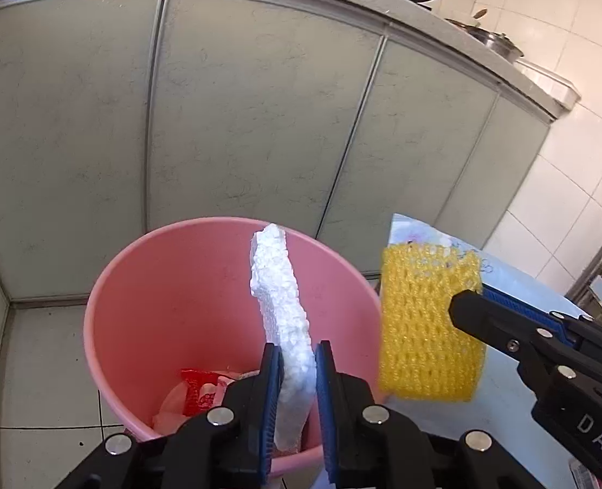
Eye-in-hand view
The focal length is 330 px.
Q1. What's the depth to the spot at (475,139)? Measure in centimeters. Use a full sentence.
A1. The spot at (475,139) appears at a camera distance of 78.4 cm.

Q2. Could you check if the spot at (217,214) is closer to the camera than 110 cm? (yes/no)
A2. Yes

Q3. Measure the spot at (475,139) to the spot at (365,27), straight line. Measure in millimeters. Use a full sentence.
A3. The 3D distance between the spot at (475,139) and the spot at (365,27) comes to 461 mm.

